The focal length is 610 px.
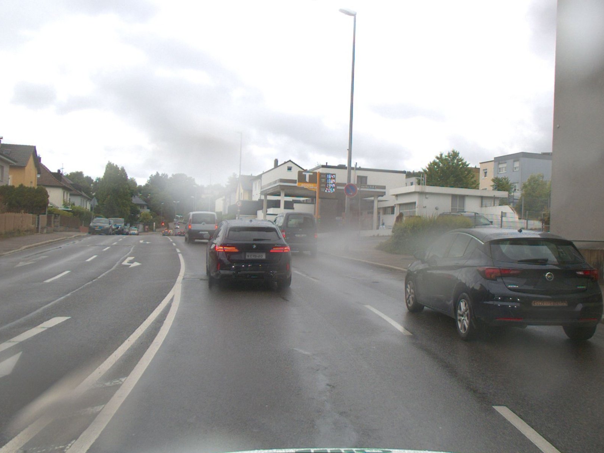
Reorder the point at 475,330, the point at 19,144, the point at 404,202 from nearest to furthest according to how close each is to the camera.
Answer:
the point at 475,330, the point at 404,202, the point at 19,144

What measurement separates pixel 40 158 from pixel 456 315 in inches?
2963

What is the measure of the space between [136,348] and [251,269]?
223 inches

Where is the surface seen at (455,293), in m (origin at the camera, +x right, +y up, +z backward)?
(1.87, -0.77, -7.38)

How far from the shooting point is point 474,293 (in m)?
7.36

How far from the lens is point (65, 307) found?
33.6 ft

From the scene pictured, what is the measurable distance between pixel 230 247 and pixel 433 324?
502 cm

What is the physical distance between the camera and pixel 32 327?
27.9ft

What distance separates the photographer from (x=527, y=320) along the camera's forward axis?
716 cm

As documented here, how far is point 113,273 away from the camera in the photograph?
642 inches

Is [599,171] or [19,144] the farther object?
[19,144]

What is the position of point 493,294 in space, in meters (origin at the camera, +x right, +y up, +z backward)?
(2.29, -0.77, -7.26)

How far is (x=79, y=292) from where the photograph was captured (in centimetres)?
1240

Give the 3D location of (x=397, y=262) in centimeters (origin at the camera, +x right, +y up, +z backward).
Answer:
(333, -120, -2114)

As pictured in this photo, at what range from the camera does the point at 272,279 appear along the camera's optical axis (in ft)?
42.6

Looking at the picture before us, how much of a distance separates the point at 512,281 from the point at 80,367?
4.92m

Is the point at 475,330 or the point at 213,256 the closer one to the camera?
the point at 475,330

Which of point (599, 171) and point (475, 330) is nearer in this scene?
point (475, 330)

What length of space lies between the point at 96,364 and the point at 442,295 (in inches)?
204

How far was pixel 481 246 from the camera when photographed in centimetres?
810

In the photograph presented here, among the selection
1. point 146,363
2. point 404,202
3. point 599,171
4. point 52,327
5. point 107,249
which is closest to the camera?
point 146,363

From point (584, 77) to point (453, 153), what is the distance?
55.5 m

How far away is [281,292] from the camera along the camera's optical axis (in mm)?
12951
